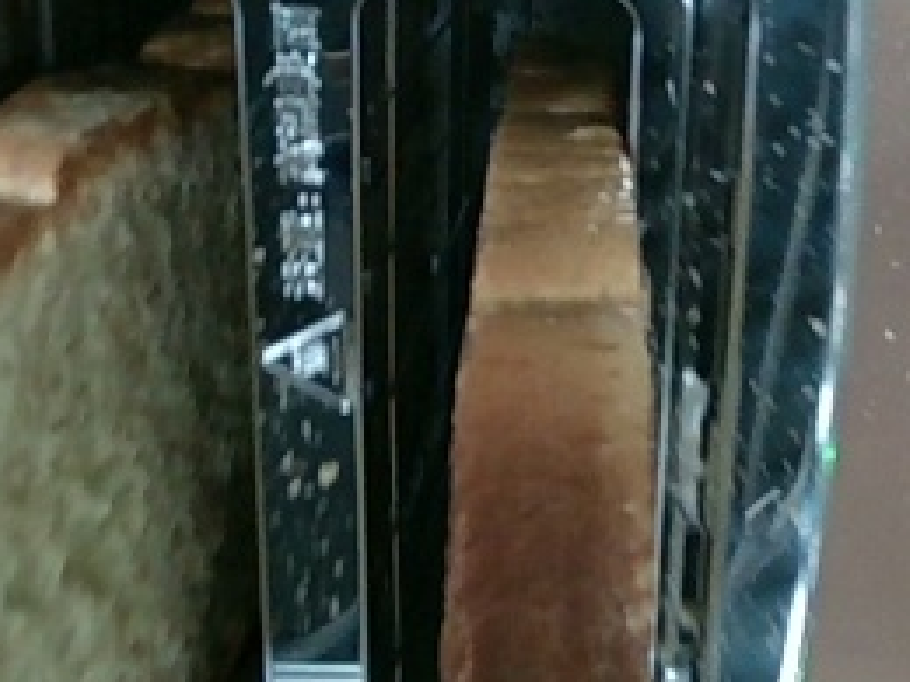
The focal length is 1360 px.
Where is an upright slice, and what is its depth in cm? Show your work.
Location: (558, 498)
Edges: (454, 442), (657, 450)
Apparent span = √((657 - 454)² + (450 - 442)²) = 203 px
Real span ≈ 1.7 cm
Distance = focal length · real span / apparent span = 1360 · 1.7 / 203 = 11.4 cm
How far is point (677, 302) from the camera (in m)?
0.186
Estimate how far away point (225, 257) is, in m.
0.211
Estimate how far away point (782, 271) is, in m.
0.185
